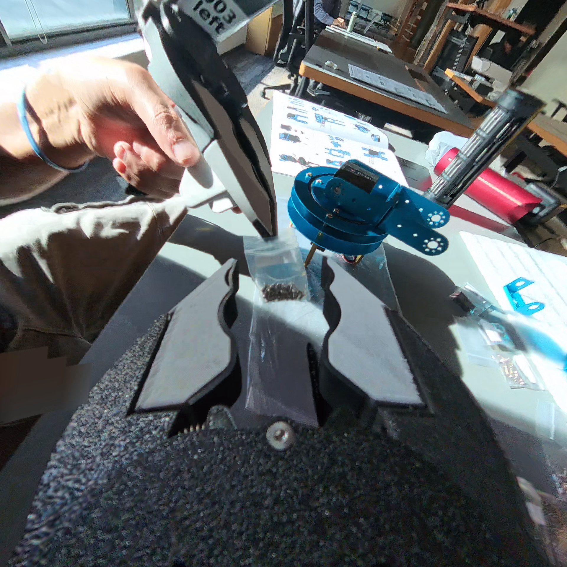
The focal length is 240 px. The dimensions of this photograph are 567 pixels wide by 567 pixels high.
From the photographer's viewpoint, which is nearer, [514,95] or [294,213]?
[294,213]

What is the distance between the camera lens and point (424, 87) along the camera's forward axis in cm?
124.7

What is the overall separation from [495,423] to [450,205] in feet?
1.261

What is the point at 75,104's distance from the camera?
0.579 ft

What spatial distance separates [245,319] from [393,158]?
1.737ft

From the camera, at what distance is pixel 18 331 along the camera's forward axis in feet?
1.042

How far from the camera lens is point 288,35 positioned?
225.7 cm

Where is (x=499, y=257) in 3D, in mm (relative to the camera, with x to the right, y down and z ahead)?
(365, -43, 401)

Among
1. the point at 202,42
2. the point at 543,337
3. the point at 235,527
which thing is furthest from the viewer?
the point at 543,337

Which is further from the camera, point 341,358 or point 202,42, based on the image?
point 202,42

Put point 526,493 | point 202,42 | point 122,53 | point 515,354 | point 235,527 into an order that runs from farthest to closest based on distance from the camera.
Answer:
1. point 122,53
2. point 515,354
3. point 526,493
4. point 202,42
5. point 235,527

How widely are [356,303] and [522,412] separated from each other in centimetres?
28.1

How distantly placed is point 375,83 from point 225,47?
3.449 metres

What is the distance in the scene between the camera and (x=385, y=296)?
291 mm

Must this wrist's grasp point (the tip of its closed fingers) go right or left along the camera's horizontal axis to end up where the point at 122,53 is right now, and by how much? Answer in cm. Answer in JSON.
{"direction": "left", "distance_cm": 111.5}

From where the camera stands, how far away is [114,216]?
0.405 meters

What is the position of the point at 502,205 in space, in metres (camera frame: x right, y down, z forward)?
(0.442, -0.157, 0.480)

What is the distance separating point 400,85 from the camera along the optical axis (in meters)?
1.108

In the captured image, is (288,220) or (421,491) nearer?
(421,491)

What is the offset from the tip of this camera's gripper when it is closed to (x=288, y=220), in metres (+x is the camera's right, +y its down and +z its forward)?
(0.008, -0.072, 0.180)

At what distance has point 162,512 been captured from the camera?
41 millimetres

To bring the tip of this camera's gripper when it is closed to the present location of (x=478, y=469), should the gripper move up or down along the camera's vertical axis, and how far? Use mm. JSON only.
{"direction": "down", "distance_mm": 54}

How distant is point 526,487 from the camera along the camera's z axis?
19.4 centimetres

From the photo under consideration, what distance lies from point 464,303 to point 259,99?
3.208 metres

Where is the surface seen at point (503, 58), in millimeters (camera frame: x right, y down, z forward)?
(3790, -3882, 4107)

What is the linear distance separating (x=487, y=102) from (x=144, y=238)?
2.876 m

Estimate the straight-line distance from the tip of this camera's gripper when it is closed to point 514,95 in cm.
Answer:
44.1
